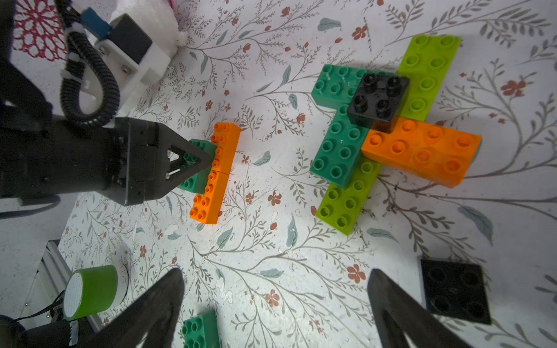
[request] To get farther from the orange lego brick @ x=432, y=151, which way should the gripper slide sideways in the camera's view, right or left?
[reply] Left.
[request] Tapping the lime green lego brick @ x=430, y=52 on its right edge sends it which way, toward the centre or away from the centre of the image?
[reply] Toward the centre.
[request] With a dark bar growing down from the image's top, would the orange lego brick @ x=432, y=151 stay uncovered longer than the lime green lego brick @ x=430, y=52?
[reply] Yes.
